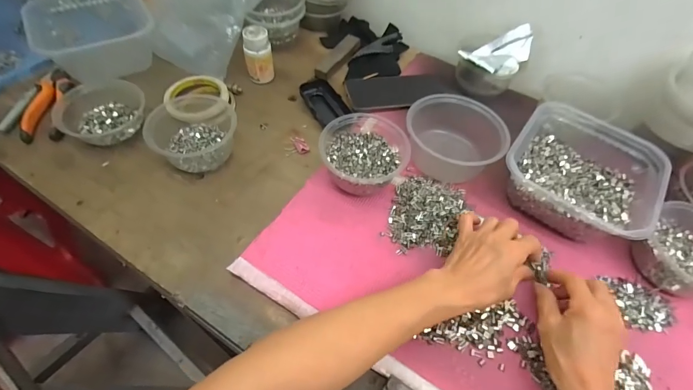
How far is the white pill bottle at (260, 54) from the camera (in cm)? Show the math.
Edge pixels: (253, 24), (262, 84)
Actual size ≈ 10.0 cm
Size in the image = √((262 - 253)² + (84 - 24)²) = 61 px
Focal length ≈ 350 px
Depth = focal length × actual size / size in the image = 350 × 10.0 / 61 = 57.4 cm
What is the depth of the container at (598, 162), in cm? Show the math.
Edge pixels: (510, 146), (659, 213)
Actual size ≈ 21.9 cm
Size in the image = √((659 - 510)² + (213 - 146)²) = 163 px
Depth = focal length × actual size / size in the image = 350 × 21.9 / 163 = 47.0 cm
